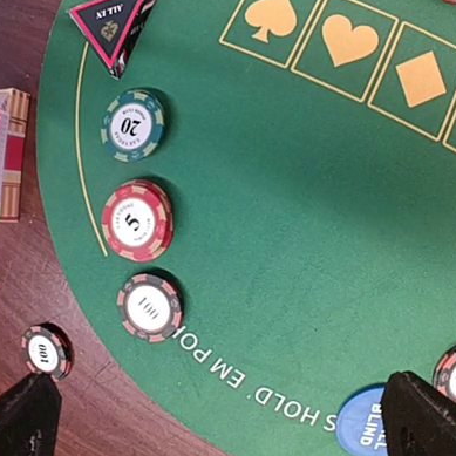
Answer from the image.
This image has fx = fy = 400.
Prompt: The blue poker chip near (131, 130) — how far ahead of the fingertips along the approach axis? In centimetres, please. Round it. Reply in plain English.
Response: Only counting the approach direction, the blue poker chip near (131, 130) is forward of the fingertip plane by 15 centimeters.

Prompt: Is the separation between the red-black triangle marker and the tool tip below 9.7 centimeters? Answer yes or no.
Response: No.

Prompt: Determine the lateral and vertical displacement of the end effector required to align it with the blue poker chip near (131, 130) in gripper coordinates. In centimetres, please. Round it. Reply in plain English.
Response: The alignment correction needed for the blue poker chip near (131, 130) in the tool frame is 5 centimeters left and 3 centimeters up.

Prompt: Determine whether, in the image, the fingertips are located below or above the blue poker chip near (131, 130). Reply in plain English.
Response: The fingertips appear below the blue poker chip near (131, 130) in the image.

